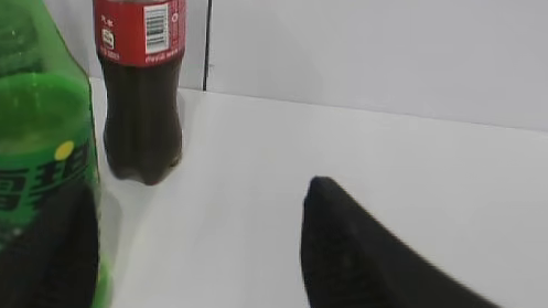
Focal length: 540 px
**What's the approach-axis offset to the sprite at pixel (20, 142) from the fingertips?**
10.5 cm

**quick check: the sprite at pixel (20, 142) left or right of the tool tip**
left

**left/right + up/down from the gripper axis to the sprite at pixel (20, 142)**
left: 7.5 cm, down: 3.4 cm

